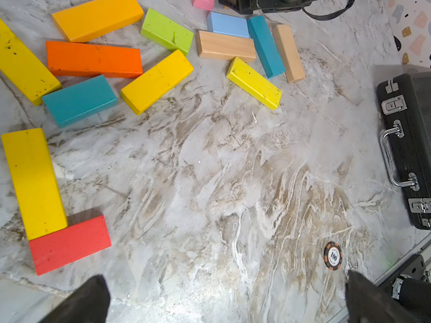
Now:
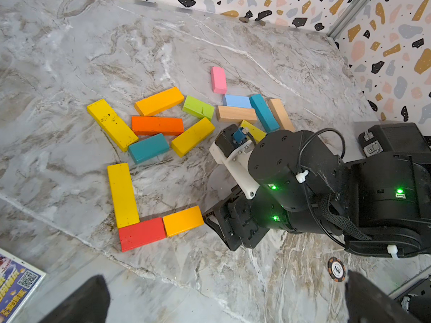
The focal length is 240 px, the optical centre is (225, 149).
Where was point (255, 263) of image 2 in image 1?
[239, 261]
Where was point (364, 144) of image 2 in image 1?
[383, 98]
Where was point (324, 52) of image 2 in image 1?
out of view
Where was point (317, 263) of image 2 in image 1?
[312, 251]
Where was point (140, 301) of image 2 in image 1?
out of view
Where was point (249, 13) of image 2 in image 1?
out of view
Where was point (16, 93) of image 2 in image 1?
out of view
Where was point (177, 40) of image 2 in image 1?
out of view
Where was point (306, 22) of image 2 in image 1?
out of view
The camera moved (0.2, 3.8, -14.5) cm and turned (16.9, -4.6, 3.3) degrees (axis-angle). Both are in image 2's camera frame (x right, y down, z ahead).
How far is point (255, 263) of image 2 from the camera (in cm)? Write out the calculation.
Match in image 1: (239, 261)
Lens distortion: small, but non-square pixels can throw off triangulation
Depth by eye ≈ 40.0 cm
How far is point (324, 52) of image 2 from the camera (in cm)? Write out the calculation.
Match in image 1: out of view, so can't triangulate
Depth by eye ≈ 77.4 cm
